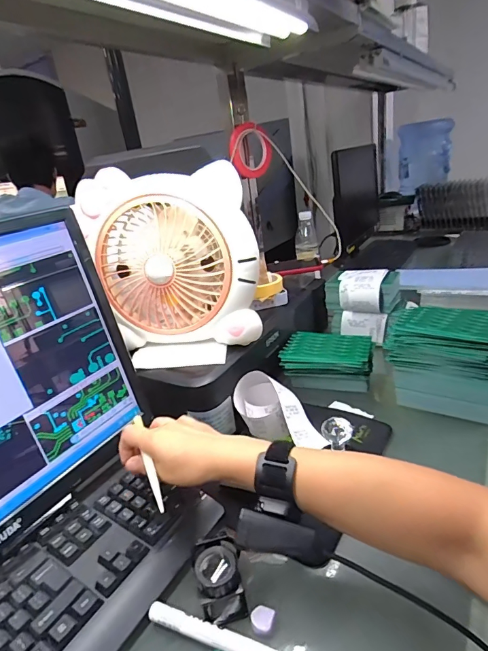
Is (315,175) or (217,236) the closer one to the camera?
(217,236)

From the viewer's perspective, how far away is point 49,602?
1.215 feet

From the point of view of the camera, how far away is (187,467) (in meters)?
0.40

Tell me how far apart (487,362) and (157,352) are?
18.22 inches

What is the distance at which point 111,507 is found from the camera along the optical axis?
45.9cm

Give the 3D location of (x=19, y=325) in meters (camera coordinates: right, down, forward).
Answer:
(-0.233, 0.000, 0.419)

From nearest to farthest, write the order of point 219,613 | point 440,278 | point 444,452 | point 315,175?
point 219,613 → point 444,452 → point 440,278 → point 315,175

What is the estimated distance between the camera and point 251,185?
0.96 metres

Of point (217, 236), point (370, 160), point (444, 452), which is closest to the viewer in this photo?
point (217, 236)

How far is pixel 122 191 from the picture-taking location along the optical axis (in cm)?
53.5

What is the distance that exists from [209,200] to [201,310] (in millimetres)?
151

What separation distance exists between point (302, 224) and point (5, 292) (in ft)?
2.68

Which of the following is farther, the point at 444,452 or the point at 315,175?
the point at 315,175

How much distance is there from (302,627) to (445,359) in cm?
37.3

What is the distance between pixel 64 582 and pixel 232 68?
930 millimetres

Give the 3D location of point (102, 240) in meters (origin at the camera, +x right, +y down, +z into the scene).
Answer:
(-0.199, -0.120, 0.567)

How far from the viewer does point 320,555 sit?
355mm

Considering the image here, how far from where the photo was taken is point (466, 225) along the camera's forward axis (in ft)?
4.88

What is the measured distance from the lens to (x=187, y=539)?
435mm

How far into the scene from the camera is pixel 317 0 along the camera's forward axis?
579mm

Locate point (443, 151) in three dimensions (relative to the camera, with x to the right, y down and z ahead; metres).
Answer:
(0.855, -0.744, 1.731)

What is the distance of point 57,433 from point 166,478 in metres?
0.14

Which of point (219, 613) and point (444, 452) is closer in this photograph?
point (219, 613)
